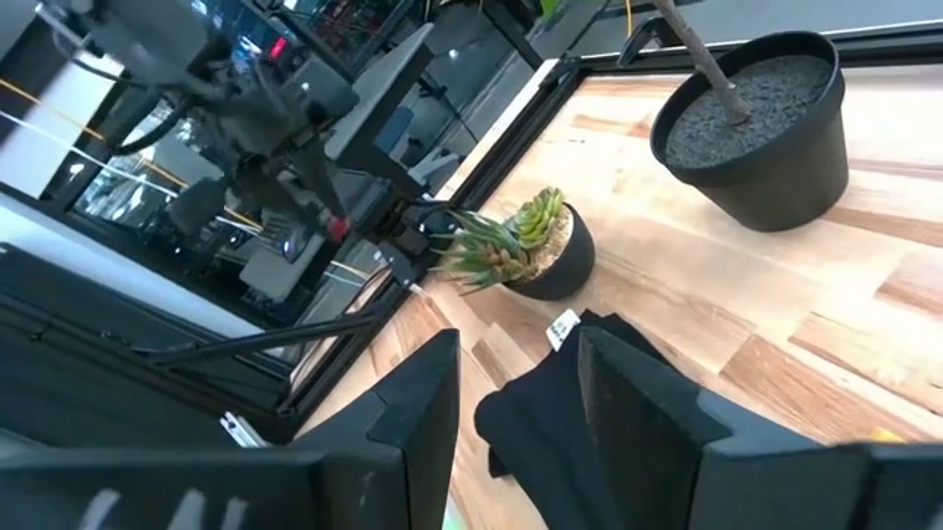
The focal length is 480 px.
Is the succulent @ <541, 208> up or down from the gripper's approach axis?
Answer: Down.
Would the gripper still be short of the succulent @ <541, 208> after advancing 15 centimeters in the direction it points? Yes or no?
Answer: Yes.
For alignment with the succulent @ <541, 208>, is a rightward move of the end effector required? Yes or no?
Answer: Yes.
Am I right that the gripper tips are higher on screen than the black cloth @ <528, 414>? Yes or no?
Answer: Yes.
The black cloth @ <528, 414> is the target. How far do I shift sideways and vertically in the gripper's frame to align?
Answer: Right 29 millimeters; down 201 millimeters.
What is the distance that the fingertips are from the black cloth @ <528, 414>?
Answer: Roughly 310 millimeters.
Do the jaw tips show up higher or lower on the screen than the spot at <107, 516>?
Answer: Higher.
